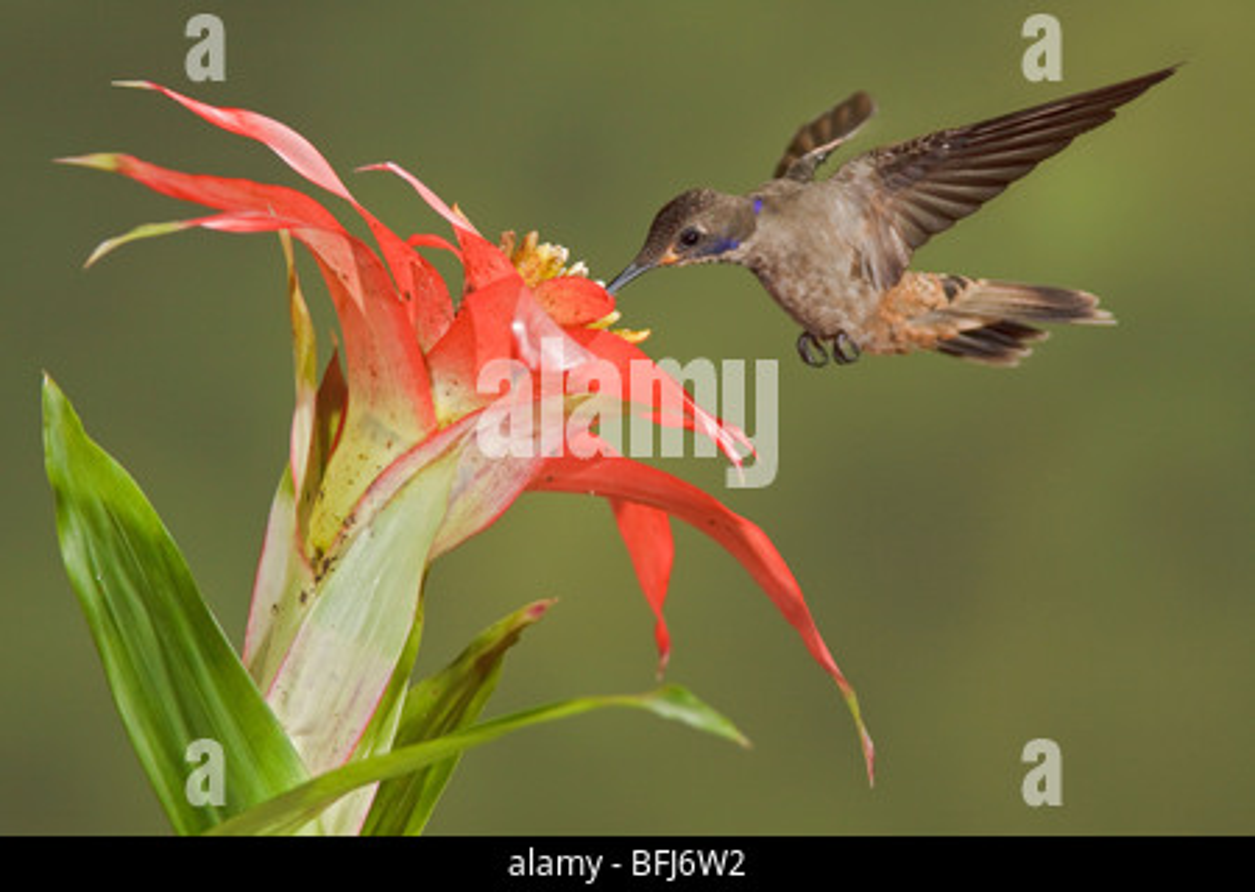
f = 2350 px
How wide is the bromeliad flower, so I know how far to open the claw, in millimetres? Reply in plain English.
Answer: It's about 170 mm across.
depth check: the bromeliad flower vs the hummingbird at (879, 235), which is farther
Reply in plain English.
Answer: The hummingbird is further.
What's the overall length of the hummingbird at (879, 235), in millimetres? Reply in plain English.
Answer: close to 155 mm
